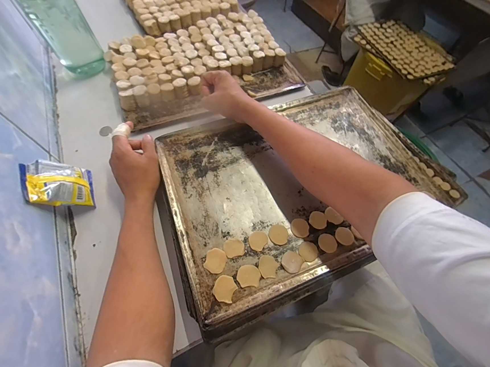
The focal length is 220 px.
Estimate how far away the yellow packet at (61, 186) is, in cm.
37.8
